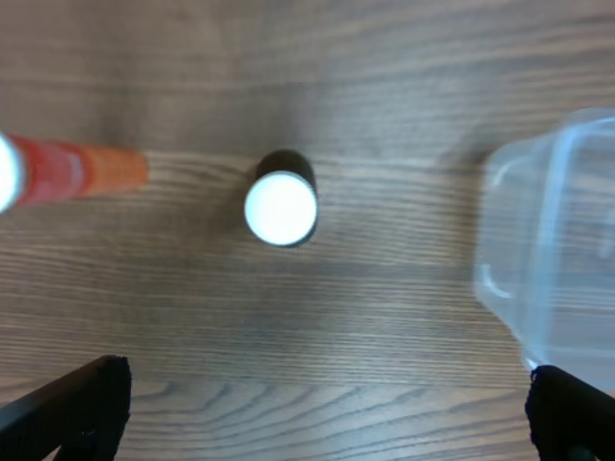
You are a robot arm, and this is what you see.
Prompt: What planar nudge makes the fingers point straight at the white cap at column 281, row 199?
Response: 18 mm to the left, 11 mm up.

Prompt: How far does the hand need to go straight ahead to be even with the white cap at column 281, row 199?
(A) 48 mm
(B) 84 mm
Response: B

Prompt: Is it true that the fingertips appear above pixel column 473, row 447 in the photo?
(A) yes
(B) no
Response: A

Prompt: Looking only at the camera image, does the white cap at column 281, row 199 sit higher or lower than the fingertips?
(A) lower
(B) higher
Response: B

